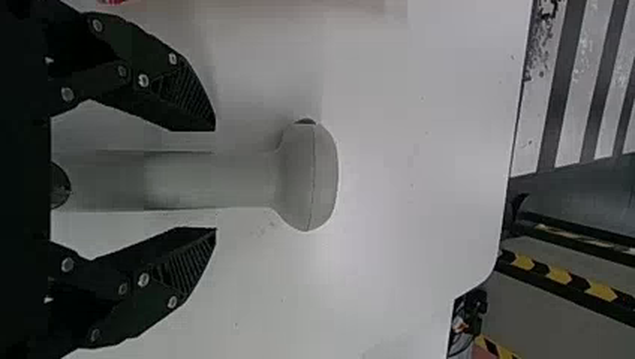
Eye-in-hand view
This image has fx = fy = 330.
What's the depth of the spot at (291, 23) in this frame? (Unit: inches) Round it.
I'd estimate 9 inches.

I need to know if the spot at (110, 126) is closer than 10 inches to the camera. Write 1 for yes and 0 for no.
1

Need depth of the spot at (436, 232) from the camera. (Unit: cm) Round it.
The camera is 39 centimetres from the spot at (436, 232).

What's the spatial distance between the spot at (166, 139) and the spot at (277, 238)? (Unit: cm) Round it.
Close to 11 centimetres.

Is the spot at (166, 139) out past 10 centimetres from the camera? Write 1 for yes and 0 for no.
1

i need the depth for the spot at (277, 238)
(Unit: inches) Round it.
Somewhere near 10 inches.

